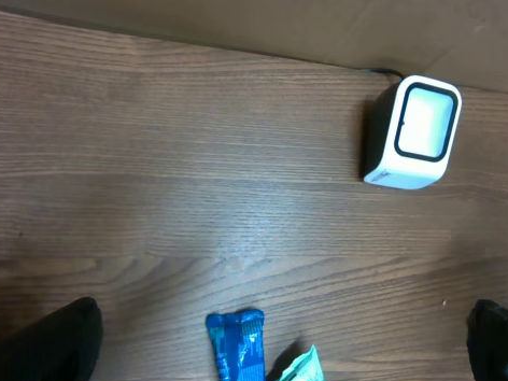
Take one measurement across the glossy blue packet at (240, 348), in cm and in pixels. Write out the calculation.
Real size ~ 5.0 cm
Opposite edges: (214, 350), (261, 348)
Apparent size = sqrt((261 - 214)**2 + (350 - 348)**2) = 47 px
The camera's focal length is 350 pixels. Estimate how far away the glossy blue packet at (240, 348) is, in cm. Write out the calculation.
Depth = focal length * real size / apparent size = 350 * 5.0 / 47 = 37.2 cm
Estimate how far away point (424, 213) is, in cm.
47.9
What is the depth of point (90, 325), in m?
0.085
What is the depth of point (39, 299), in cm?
34.2
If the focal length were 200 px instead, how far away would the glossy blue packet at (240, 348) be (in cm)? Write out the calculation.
Depth = focal length * real size / apparent size = 200 * 5.0 / 47 = 21.3 cm
